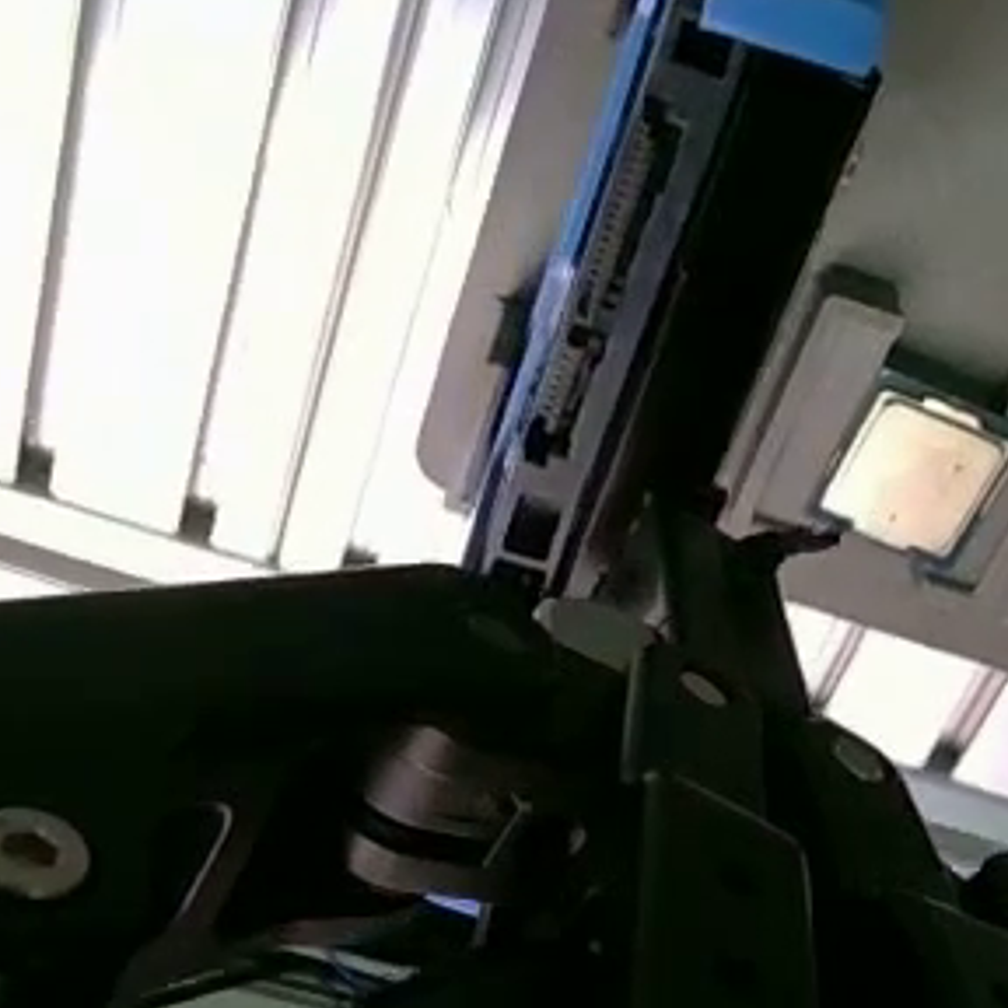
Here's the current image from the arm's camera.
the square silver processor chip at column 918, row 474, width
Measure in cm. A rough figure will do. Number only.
3

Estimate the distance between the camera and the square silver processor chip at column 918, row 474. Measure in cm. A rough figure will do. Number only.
30

